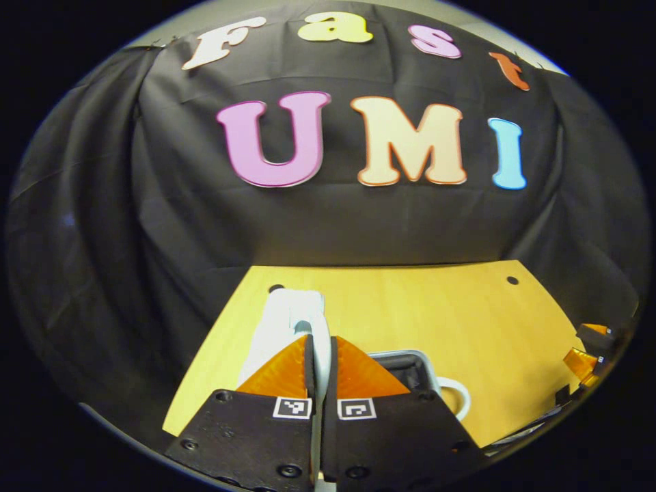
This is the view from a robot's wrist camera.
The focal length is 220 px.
**Question:** The point at <445, 368> vs the point at <356, 254>: is the first one farther from the camera?
**Answer:** nope

**Question:** In terms of depth, which comes first from the camera: the point at <174, 363> or the point at <434, 130>?
**Answer:** the point at <434, 130>

**Question:** Please estimate how far the point at <356, 254> lies from the point at <174, 363>.
**Answer:** 90.1 cm

**Question:** Estimate the camera's range to the point at <266, 202>.
**Answer:** 61.6 cm

**Question:** I need to know: is the point at <367, 292> over 100 cm from the camera?
**Answer:** nope

**Question:** Tell me how far it is between the point at <445, 368> and the point at <367, 292>.
**Answer:** 33.9 cm

**Question:** Is the point at <395, 219> less than 120 cm away from where the picture was taken?
**Answer:** yep

**Question:** Tell me how far it is between the point at <434, 130> and the point at <395, 219>.
**Answer:** 32.4 cm

